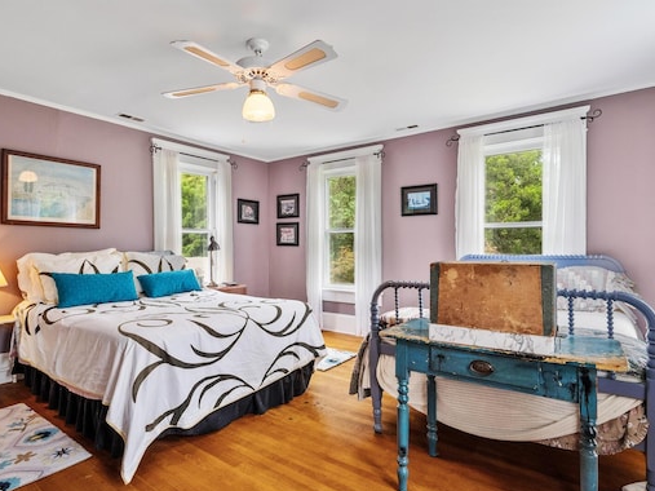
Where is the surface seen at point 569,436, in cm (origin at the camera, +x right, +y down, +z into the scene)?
(107, 85, 181)

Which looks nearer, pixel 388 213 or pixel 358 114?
pixel 358 114

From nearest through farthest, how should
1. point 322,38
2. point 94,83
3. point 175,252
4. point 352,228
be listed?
point 322,38 < point 94,83 < point 175,252 < point 352,228

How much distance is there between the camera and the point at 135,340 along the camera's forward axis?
2.03 metres

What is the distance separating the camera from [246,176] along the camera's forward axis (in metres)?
5.57

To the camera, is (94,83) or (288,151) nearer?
(94,83)

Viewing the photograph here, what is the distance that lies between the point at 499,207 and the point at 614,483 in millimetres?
2678

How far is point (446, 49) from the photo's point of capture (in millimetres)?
2690

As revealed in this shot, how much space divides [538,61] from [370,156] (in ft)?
7.41

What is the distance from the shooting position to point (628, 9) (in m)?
2.28

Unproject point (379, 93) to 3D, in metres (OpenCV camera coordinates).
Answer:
(0.44, -1.33, 3.44)

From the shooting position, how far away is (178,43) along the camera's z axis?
1928mm

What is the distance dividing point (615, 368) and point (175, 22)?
8.87 ft

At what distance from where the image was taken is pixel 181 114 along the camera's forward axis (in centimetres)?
379

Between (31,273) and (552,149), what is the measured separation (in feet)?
15.4

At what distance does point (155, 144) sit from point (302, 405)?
3.23m

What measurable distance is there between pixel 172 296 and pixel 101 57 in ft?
6.54

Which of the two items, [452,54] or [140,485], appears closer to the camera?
[140,485]

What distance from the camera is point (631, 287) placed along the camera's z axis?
129 inches

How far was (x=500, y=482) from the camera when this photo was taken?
1.98 metres

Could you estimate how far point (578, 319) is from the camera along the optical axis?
2821 mm

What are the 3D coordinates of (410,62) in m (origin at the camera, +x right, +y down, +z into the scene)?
(0.59, -1.32, 2.87)

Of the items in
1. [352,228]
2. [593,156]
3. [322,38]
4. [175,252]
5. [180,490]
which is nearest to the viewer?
[180,490]
